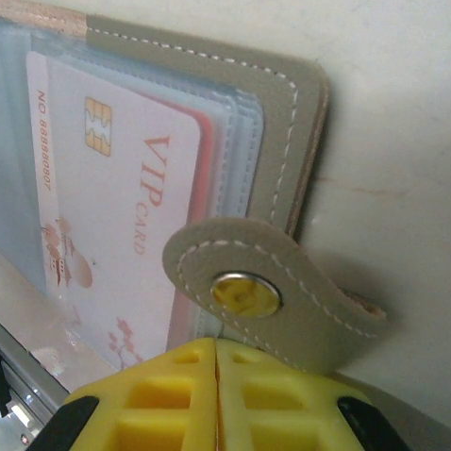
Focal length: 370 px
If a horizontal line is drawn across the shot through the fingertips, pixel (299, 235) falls above it.
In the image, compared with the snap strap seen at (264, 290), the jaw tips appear lower.
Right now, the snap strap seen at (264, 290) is 0.043 m from the gripper tips.
